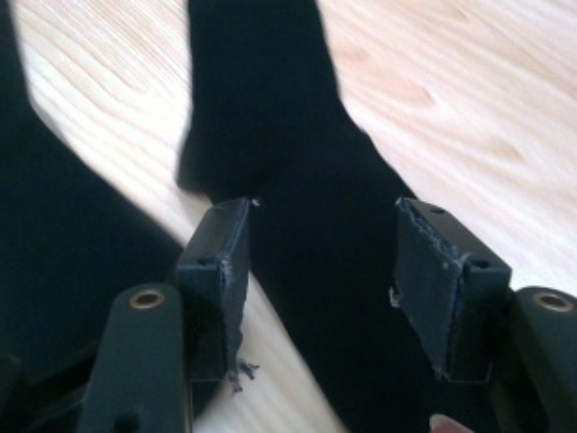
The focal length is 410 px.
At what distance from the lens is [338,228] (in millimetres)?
176

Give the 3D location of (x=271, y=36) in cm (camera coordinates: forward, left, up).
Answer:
(22.3, 0.9, 9.9)

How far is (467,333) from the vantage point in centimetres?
7.4

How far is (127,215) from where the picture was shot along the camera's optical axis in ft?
0.582

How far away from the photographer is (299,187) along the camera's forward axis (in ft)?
0.604

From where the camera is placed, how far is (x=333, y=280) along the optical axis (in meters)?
0.166

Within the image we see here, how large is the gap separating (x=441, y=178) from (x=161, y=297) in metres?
0.154

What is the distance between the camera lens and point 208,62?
214 mm

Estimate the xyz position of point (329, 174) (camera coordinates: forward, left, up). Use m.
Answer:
(0.186, -0.019, 0.019)

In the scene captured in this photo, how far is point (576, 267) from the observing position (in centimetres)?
17.2

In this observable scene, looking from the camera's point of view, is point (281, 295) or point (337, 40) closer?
point (281, 295)

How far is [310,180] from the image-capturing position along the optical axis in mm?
185

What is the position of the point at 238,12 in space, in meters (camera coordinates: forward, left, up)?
(0.229, 0.029, 0.117)

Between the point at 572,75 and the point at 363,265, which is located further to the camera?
the point at 572,75

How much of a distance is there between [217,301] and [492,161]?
0.168 m

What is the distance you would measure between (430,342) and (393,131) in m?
0.136

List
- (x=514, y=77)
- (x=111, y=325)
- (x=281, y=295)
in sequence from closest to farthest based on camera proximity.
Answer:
(x=111, y=325) < (x=281, y=295) < (x=514, y=77)

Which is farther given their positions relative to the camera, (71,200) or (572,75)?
(572,75)

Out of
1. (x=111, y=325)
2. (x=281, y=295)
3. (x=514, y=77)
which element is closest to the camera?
(x=111, y=325)

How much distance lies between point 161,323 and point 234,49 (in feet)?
0.620

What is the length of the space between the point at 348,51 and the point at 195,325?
189 mm

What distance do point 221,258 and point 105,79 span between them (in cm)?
17.7

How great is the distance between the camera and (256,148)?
0.632 ft
